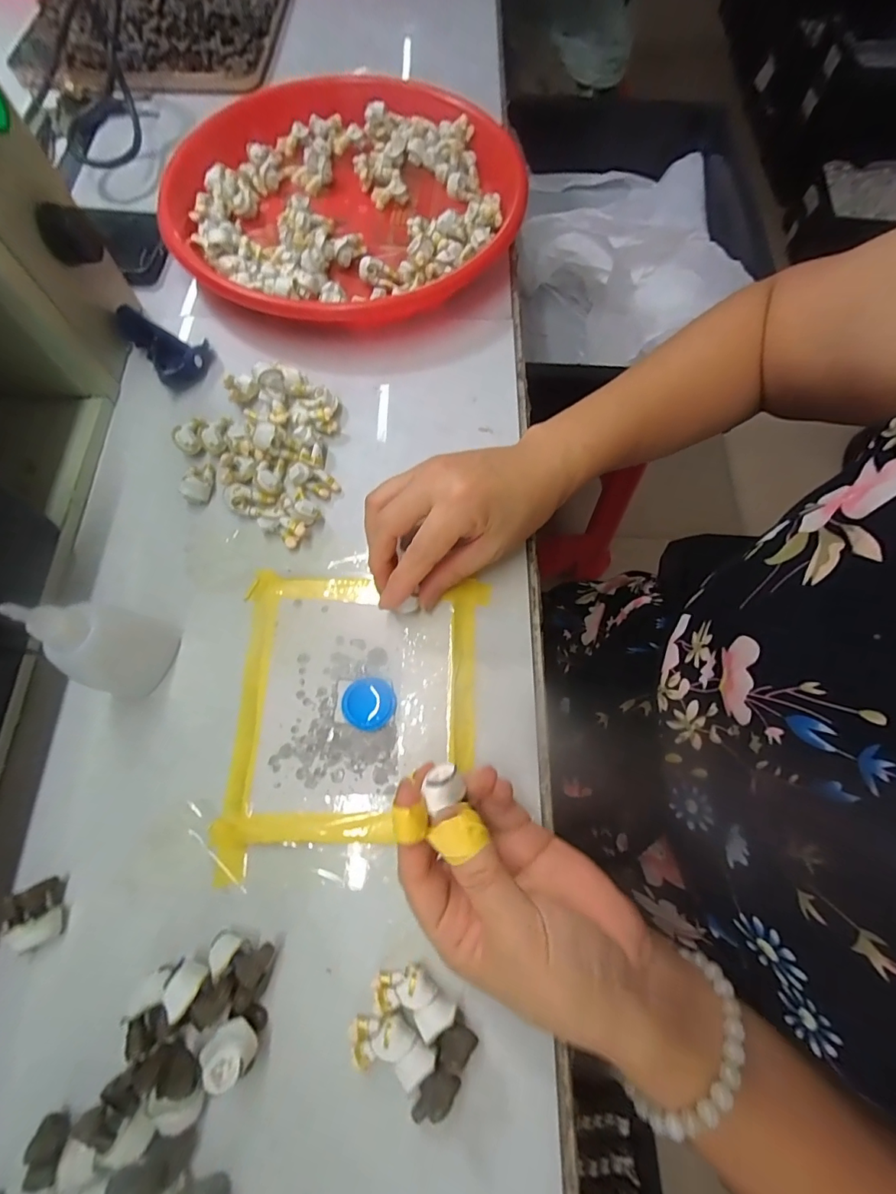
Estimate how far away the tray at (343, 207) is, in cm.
39.0
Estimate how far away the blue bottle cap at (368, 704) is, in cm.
27.1
